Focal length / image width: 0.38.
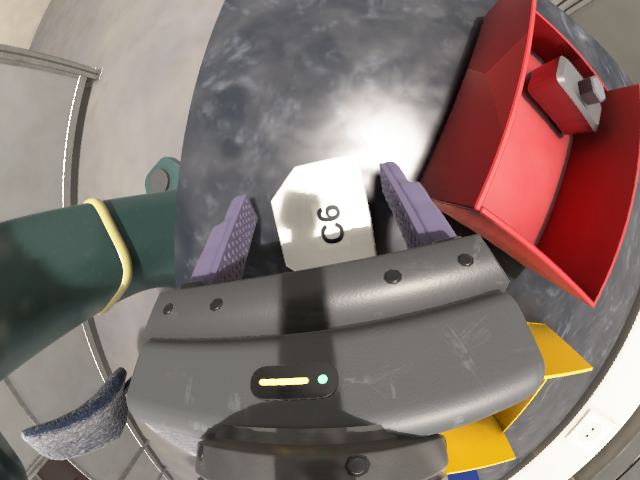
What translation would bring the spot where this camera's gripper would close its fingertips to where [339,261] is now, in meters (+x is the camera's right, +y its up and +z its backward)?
(0.016, -0.044, -0.009)

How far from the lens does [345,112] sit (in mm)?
152

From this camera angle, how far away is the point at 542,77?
10.2 centimetres

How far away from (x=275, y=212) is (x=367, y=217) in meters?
0.058

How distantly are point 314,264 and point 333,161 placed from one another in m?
0.067

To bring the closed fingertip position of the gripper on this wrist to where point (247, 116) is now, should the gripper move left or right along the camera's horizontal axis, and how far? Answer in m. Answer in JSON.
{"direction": "left", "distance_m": 0.049}

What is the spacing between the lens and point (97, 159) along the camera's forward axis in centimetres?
105.2

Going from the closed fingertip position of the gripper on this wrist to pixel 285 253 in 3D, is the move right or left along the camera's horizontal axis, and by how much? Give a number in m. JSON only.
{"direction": "left", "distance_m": 0.019}

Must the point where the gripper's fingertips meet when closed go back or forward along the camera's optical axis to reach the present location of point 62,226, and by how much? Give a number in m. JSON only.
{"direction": "forward", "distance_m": 0.109}

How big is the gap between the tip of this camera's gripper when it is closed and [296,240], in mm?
34

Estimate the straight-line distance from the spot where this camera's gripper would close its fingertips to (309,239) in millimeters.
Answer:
31

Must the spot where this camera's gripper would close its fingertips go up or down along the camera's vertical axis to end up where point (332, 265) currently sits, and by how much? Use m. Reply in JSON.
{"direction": "down", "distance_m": 0.037}

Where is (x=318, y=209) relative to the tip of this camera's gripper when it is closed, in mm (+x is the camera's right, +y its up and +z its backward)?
(2, -11, -1)

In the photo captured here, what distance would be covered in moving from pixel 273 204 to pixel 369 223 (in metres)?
0.062

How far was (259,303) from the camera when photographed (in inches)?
2.50

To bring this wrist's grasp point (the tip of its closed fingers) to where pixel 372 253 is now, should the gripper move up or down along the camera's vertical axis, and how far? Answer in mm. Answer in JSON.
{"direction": "down", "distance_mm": 39}

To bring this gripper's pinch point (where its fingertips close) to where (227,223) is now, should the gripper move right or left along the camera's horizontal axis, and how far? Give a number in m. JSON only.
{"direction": "left", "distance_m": 0.046}

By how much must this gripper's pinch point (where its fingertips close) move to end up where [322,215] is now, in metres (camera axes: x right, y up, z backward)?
(0.005, -0.015, -0.002)

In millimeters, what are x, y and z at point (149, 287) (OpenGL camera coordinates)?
(-498, -139, -589)

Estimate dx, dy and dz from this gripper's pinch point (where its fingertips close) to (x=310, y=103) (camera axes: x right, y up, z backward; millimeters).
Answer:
(-3, 65, -3)
